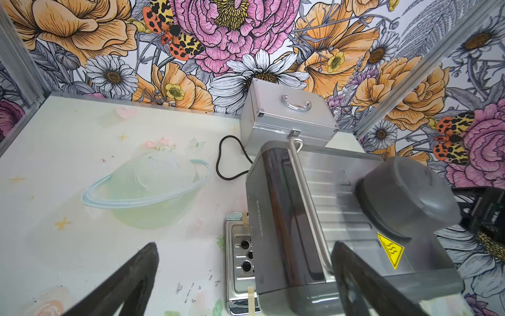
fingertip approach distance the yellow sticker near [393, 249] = 6.0 centimeters
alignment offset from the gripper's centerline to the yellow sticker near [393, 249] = 15.3 centimeters to the right, then 7.9 centimeters down
